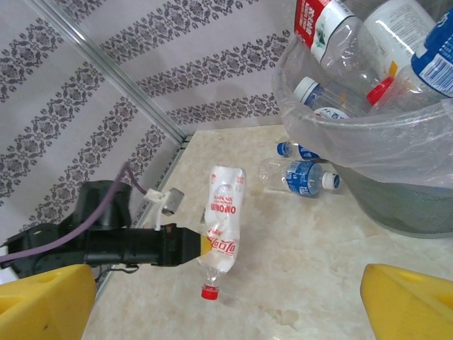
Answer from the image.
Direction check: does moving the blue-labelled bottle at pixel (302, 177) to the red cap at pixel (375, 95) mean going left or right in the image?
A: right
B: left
A
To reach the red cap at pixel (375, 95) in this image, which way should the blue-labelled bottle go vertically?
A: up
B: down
A
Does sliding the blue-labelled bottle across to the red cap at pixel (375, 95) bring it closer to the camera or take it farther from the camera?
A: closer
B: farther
A
